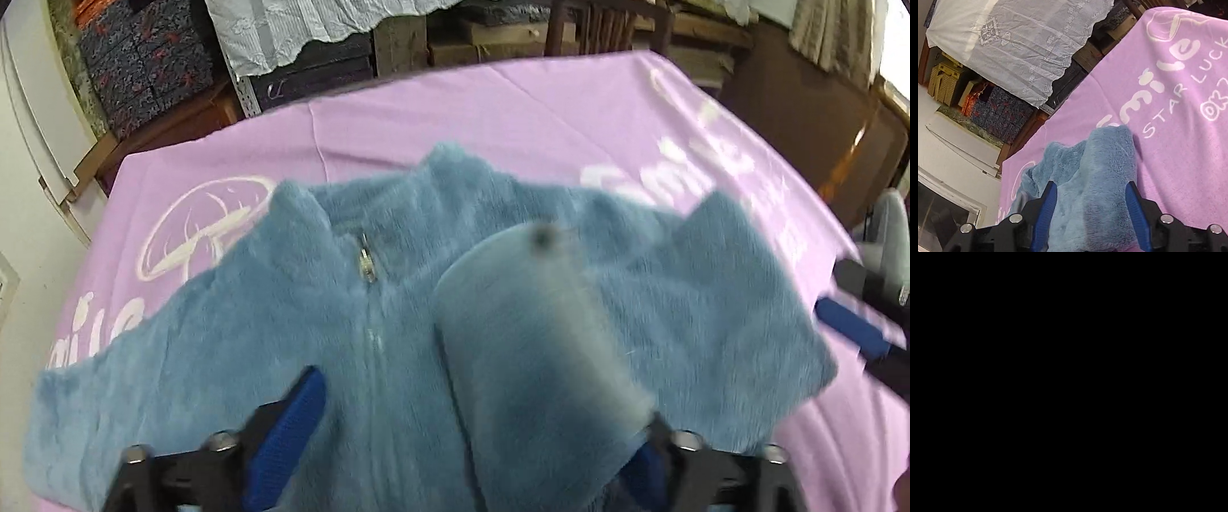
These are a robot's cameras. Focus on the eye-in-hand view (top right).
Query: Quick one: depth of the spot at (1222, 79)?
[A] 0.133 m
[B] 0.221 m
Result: A
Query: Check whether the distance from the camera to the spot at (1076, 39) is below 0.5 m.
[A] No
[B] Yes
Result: A
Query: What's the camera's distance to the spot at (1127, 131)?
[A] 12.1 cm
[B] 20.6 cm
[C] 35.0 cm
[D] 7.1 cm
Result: B
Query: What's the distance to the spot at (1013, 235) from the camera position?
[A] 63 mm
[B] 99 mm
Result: A
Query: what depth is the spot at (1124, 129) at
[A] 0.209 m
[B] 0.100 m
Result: A
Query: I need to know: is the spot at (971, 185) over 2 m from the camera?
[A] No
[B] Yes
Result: A
